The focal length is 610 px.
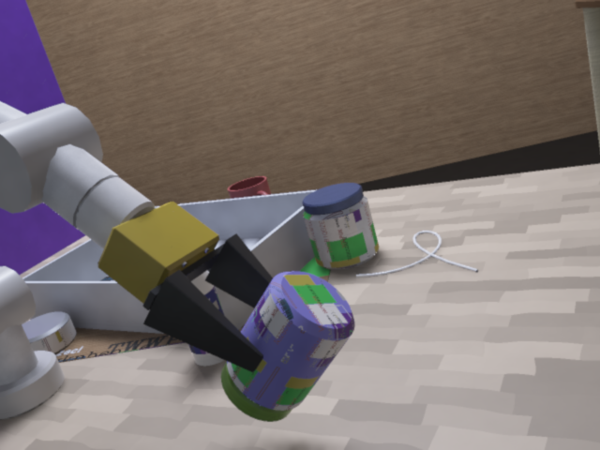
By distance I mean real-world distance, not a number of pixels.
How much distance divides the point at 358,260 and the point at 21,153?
46.5 centimetres

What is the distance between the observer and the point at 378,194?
1.091 meters

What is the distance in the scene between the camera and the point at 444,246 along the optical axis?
2.664 feet

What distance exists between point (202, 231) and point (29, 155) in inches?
5.89

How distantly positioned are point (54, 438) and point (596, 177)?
0.780 m

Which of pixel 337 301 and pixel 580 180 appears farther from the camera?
pixel 580 180

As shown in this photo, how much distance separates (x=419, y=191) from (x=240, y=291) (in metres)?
0.589

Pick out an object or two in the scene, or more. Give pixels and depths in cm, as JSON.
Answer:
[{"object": "jar", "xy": [340, 226], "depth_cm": 79.8}, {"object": "can", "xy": [50, 332], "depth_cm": 80.3}]

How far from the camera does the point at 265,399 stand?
45.9 cm

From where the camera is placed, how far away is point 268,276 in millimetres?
517

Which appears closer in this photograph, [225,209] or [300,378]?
[300,378]

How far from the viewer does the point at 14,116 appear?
1.691ft

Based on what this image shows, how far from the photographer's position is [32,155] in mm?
478

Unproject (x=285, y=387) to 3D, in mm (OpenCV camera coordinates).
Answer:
(-11, 120, 453)

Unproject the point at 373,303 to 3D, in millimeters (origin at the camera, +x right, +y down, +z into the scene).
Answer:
(85, 91, 716)

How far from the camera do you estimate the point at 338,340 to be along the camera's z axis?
1.436 ft

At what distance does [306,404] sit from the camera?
566 mm

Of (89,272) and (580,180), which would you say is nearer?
(580,180)
